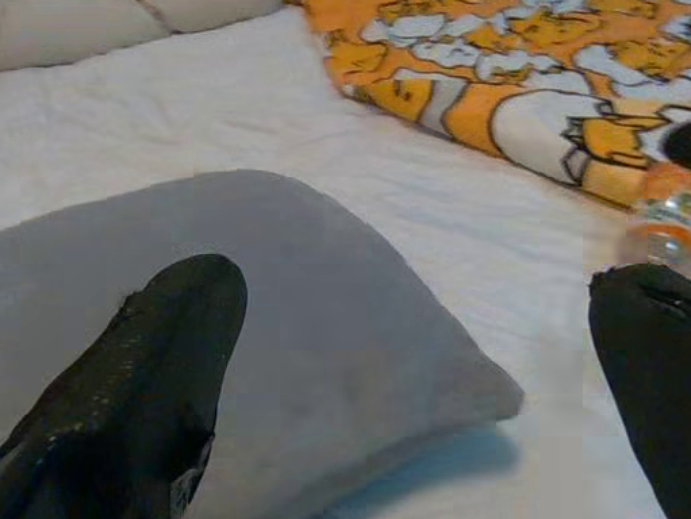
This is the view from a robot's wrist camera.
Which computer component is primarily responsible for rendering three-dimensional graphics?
The graphics processing unit (GPU)
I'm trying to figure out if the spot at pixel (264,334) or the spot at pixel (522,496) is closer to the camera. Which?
the spot at pixel (264,334)
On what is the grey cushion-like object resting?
The grey cushion-like object is resting on a white sheet.
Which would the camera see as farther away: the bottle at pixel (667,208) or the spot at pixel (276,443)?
the bottle at pixel (667,208)
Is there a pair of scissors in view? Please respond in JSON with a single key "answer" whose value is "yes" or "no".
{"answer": "no"}
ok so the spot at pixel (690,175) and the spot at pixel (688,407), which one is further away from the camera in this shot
the spot at pixel (690,175)
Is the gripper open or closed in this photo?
The gripper is open.
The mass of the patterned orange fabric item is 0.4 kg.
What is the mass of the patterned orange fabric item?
The mass of the patterned orange fabric item is 0.4 kg.
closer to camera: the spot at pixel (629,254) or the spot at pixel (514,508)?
the spot at pixel (514,508)
